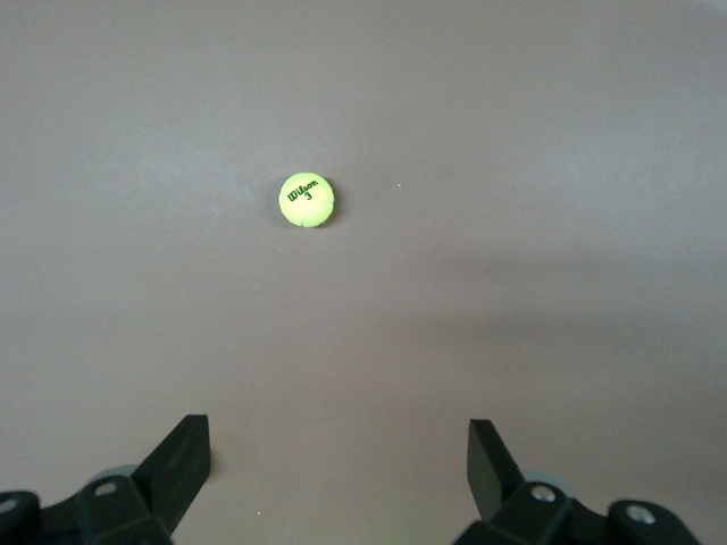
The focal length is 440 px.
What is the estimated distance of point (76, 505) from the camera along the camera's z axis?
0.101 metres

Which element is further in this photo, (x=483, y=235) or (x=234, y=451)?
(x=234, y=451)

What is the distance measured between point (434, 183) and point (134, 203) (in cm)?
40.6

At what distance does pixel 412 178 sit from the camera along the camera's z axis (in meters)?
0.590

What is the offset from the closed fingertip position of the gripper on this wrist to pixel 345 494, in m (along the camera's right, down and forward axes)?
(-0.022, 0.265, 0.496)

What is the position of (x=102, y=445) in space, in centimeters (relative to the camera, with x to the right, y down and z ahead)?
(-39.2, 25.0, 64.7)

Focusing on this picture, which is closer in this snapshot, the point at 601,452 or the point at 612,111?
the point at 612,111

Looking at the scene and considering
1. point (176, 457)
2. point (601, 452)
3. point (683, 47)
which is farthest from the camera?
point (601, 452)

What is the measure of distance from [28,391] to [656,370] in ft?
2.987

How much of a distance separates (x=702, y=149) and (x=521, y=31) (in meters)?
0.291

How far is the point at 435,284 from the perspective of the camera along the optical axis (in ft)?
2.007

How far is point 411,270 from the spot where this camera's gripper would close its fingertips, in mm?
456

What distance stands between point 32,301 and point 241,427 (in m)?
0.343

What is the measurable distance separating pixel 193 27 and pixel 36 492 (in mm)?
707

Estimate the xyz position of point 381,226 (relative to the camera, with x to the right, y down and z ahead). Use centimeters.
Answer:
(1.9, -6.9, 59.9)

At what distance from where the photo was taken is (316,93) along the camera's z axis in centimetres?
57.2

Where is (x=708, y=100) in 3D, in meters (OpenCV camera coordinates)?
(0.450, -0.233, 0.576)

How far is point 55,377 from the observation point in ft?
2.069

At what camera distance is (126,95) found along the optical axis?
57.2 cm

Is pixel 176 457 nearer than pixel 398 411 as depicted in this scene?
Yes

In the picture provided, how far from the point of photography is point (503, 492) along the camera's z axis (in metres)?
0.115

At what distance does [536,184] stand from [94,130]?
59.4 cm

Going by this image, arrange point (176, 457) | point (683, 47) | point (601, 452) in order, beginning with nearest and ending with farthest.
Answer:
1. point (176, 457)
2. point (683, 47)
3. point (601, 452)

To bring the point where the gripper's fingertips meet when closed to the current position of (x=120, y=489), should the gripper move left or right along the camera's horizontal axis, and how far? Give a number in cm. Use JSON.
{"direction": "left", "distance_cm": 5.0}

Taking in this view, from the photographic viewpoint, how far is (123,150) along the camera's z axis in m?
0.582

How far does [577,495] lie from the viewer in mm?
661

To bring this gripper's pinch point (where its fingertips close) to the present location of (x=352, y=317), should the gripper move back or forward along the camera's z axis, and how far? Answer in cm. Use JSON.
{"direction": "forward", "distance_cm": 45.4}
